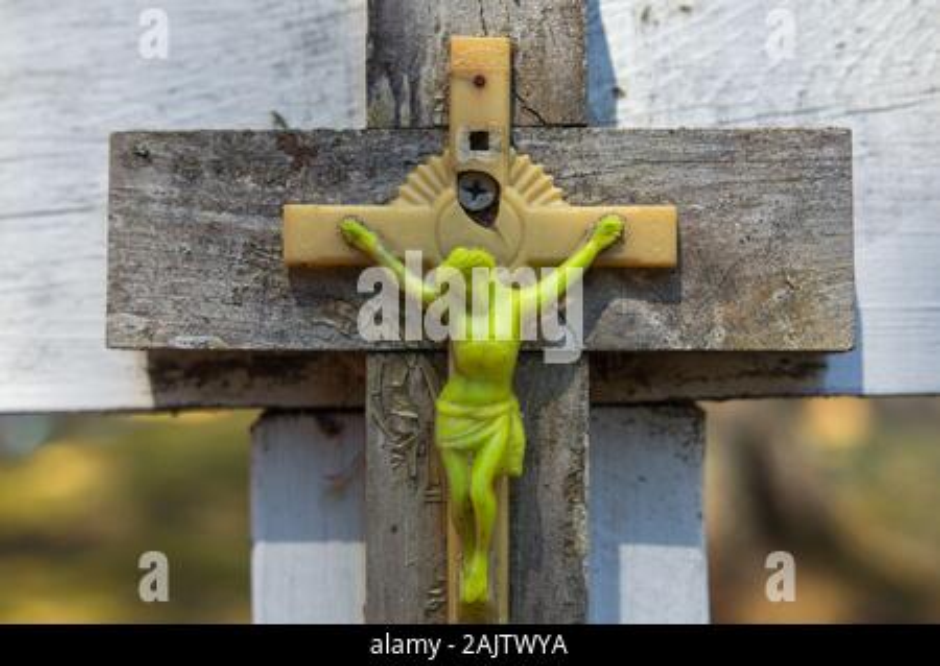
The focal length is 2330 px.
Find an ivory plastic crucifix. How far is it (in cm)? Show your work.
Position in the image: (473, 239)
Edge pixels: (477, 614), (481, 38)
Apparent size = sqrt((481 - 477)**2 + (614 - 38)**2) = 576 px
Real size ~ 21.1 cm
Depth = focal length * real size / apparent size = 2330 * 21.1 / 576 = 85.4 cm
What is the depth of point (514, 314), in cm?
84.0
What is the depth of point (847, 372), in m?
0.912
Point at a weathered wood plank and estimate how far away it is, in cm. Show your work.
Position in the image: (698, 305)
Edge pixels: (109, 236), (849, 236)
Apparent size = 849 - 109 = 740 px
Real size ~ 27.5 cm
Depth = focal length * real size / apparent size = 2330 * 27.5 / 740 = 86.6 cm
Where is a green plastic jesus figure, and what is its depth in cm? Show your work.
Position in the image: (483, 378)
Edge pixels: (471, 600), (487, 253)
Apparent size = sqrt((487 - 471)**2 + (600 - 253)**2) = 347 px
Real size ~ 12.4 cm
Depth = focal length * real size / apparent size = 2330 * 12.4 / 347 = 83.3 cm
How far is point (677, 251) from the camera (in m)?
0.865
